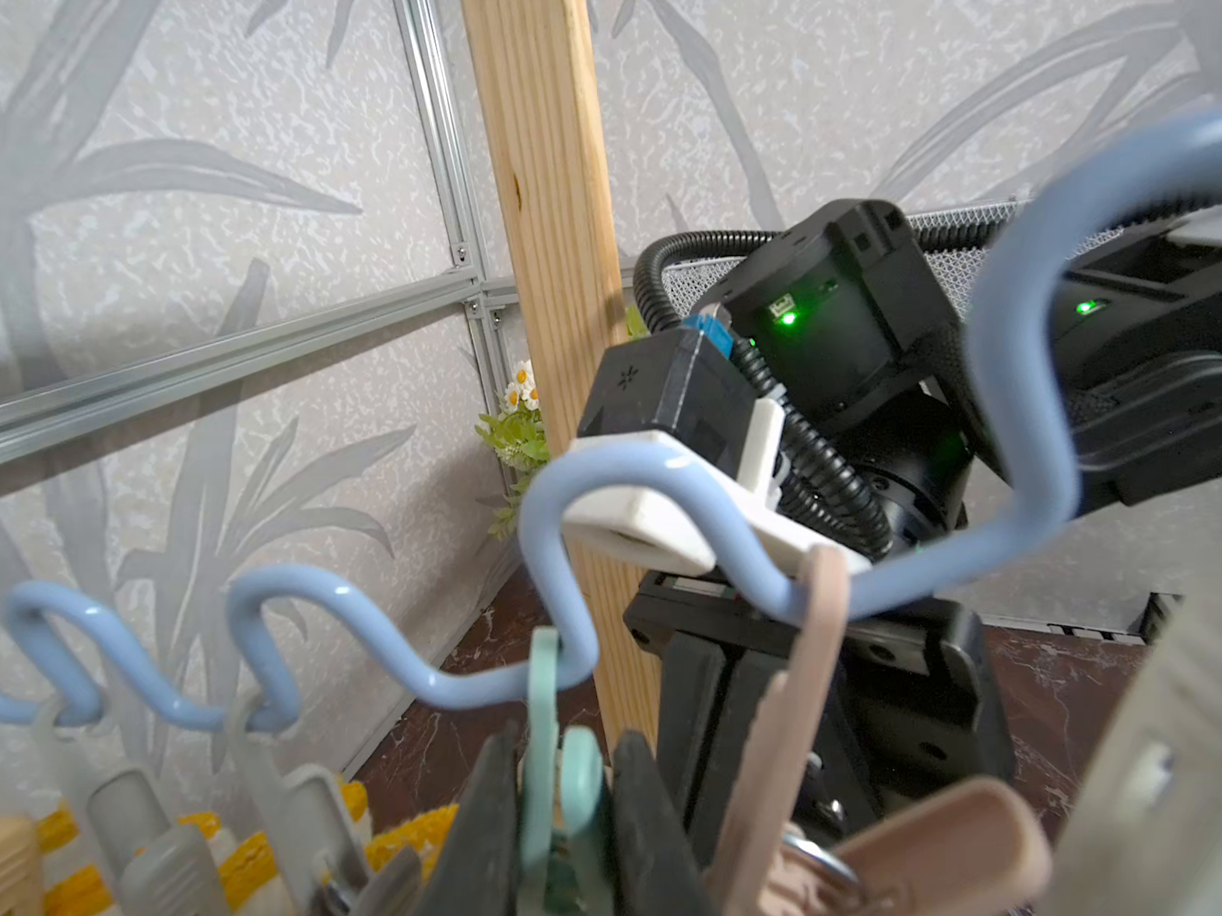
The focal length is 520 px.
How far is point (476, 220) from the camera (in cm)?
66.7
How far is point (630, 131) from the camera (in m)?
0.564
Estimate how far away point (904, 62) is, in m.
0.452
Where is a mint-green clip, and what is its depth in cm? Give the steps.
Location: (542, 728)
Edge pixels: (522, 780), (604, 780)
Apparent span = 604 − 522 = 82 px
Real span ≈ 1.2 cm
Distance = focal length × real span / apparent span = 520 × 1.2 / 82 = 7.6 cm
